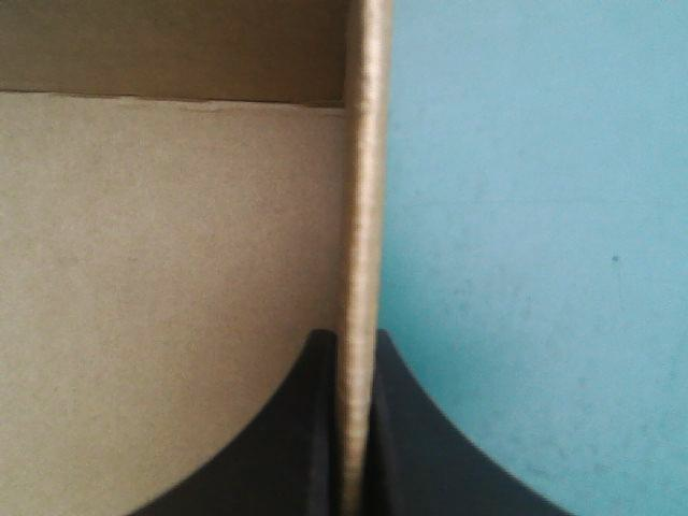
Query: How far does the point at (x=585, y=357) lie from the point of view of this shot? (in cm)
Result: 16.3
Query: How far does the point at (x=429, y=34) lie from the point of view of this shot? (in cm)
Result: 16.6
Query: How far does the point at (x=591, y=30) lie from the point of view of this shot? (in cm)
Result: 16.4
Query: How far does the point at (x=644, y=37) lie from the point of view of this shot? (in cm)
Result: 16.4
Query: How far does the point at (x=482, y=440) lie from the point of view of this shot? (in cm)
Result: 16.4
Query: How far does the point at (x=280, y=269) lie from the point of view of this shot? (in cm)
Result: 16.3
